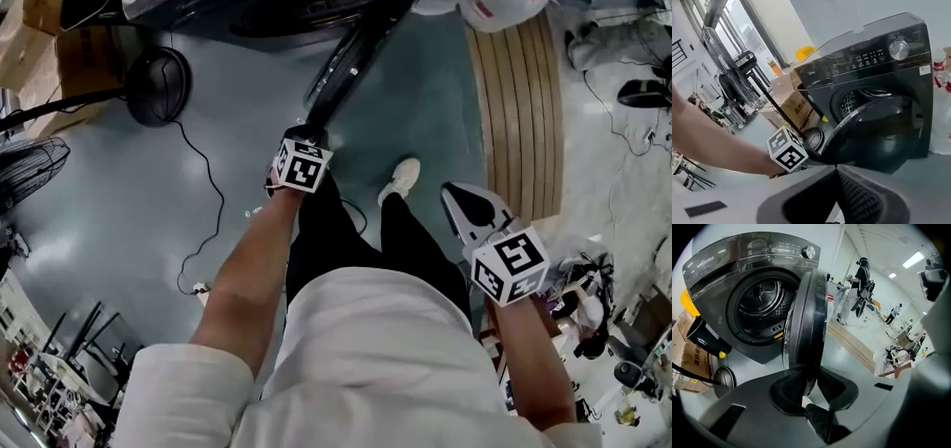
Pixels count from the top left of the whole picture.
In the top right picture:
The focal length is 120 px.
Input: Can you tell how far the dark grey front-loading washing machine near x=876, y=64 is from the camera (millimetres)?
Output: 383 millimetres
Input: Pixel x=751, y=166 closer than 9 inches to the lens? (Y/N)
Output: N
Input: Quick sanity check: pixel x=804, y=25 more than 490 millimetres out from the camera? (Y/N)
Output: Y
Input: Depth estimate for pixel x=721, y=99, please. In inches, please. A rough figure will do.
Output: 143 inches
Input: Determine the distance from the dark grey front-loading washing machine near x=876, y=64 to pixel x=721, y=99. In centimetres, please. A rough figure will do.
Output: 445 centimetres
